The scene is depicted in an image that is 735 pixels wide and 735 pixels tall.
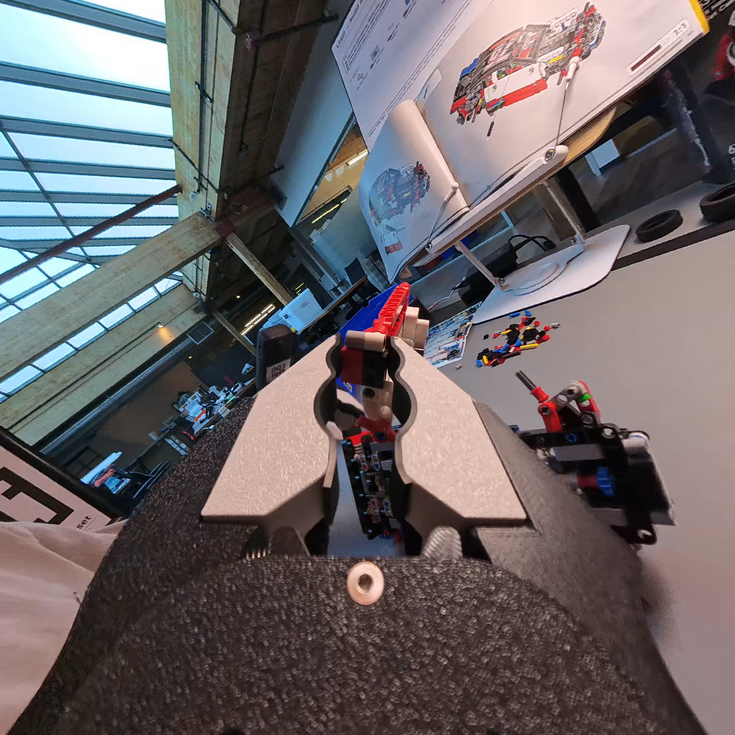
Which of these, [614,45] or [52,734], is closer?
[52,734]

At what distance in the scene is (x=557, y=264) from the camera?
497 mm

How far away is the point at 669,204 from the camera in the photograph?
1.394ft

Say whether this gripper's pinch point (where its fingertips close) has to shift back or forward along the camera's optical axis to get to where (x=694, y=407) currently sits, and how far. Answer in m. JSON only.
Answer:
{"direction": "forward", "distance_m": 0.056}

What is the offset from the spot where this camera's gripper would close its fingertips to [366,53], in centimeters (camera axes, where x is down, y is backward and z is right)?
(-52.5, -37.7, -0.2)

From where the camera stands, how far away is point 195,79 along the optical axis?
3514mm

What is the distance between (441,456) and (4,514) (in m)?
0.901

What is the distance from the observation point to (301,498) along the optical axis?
6.7cm

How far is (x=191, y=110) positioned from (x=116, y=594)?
18.135ft

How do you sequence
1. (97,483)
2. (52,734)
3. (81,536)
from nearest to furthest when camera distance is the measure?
(52,734) → (81,536) → (97,483)

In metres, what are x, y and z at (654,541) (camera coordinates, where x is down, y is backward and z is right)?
(0.081, -0.143, 0.133)

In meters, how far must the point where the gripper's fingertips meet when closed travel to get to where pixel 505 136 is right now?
0.412

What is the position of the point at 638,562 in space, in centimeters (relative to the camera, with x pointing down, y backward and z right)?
(10.7, -16.9, 14.8)

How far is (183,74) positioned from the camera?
354.7cm

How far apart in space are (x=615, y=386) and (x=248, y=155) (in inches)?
236.59

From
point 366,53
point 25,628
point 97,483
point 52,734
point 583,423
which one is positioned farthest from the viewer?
point 97,483

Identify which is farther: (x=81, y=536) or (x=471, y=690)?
(x=81, y=536)

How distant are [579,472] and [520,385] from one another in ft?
0.655

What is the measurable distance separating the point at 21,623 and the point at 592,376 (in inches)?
18.43

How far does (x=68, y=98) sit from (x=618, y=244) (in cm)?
585.5

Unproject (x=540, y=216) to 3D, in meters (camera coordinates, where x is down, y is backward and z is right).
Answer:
(-1.640, -3.357, 1.882)

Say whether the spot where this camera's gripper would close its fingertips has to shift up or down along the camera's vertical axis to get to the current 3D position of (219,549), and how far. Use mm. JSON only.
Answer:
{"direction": "down", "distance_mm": 48}

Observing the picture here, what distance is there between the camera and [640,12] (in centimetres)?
30.6

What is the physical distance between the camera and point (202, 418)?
3441 mm

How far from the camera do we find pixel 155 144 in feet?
15.076

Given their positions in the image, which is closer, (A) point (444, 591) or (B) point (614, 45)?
(A) point (444, 591)

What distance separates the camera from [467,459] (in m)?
0.075
